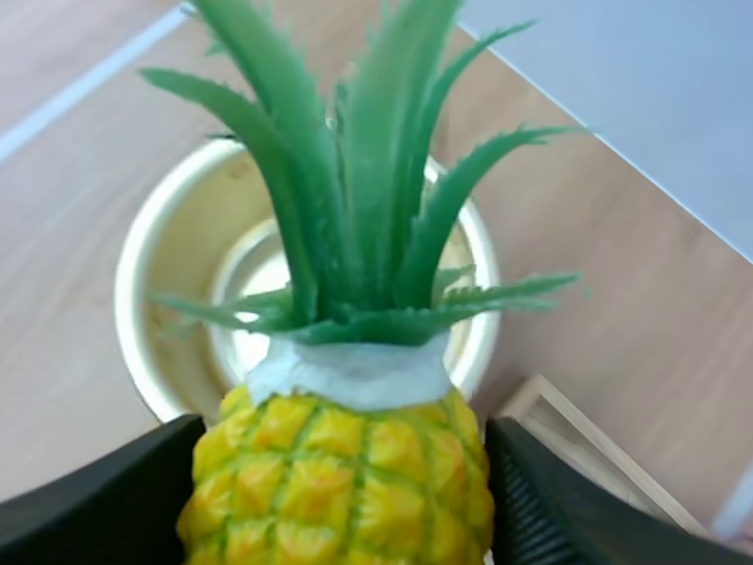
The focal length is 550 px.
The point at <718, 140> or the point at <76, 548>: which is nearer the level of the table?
The point at <718, 140> is lower.
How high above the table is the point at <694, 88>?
Its height is 4.5 centimetres.
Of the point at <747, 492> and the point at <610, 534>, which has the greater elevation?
It's the point at <610, 534>.
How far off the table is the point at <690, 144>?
It's 2.7 centimetres up.
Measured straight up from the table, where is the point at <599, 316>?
It's 0.0 centimetres up.
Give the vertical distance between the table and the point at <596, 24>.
Its height is 4.0 centimetres.
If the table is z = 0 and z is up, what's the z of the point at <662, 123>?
Its height is 2.5 centimetres.
